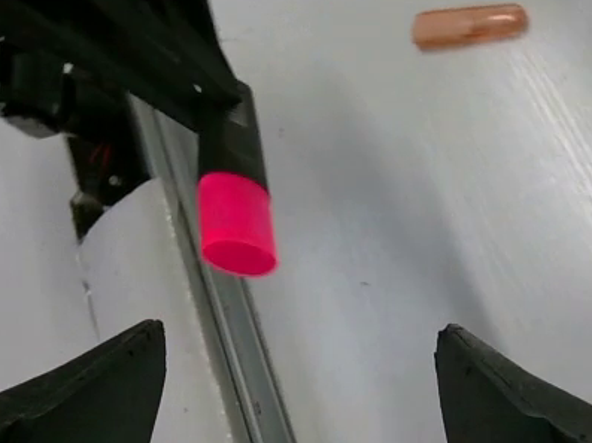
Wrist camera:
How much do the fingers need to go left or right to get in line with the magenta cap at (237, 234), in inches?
For the magenta cap at (237, 234): 0.9 in left.
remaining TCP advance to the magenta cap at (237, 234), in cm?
4.8 cm.
